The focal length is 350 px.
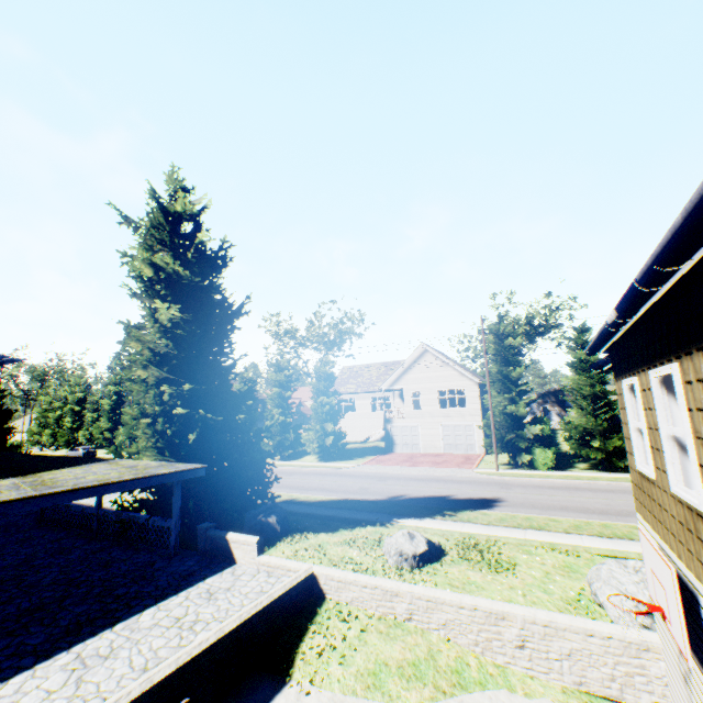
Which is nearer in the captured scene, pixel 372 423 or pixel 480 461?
pixel 480 461

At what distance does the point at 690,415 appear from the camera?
383cm

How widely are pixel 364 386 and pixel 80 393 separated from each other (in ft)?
164

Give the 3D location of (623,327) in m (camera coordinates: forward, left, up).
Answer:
(5.50, -4.26, 0.37)

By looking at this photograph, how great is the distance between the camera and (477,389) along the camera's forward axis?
34312 mm

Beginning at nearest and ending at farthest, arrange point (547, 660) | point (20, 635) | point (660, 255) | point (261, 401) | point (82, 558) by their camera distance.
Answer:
point (660, 255)
point (547, 660)
point (20, 635)
point (82, 558)
point (261, 401)

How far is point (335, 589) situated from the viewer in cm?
970

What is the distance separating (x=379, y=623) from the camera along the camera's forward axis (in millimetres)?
8758

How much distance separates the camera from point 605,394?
25141 millimetres

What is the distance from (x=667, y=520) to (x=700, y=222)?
4.98 metres

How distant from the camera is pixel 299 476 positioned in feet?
90.6

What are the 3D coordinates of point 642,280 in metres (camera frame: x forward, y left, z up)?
(3.37, -2.78, 0.68)

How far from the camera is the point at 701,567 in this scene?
13.4 feet

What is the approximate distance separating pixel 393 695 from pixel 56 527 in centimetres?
1709

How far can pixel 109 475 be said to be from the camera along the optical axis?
35.1 ft

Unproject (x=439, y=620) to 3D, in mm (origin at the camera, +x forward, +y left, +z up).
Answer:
(8344, -2099, -6375)

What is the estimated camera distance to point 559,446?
33938mm

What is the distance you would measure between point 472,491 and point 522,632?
13.3 meters

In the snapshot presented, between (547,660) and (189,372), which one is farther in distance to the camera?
(189,372)

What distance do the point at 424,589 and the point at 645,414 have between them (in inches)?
253

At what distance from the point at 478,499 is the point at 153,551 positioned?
15018 mm

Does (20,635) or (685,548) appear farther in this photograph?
(20,635)

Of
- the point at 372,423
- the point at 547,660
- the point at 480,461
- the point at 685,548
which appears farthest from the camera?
the point at 372,423
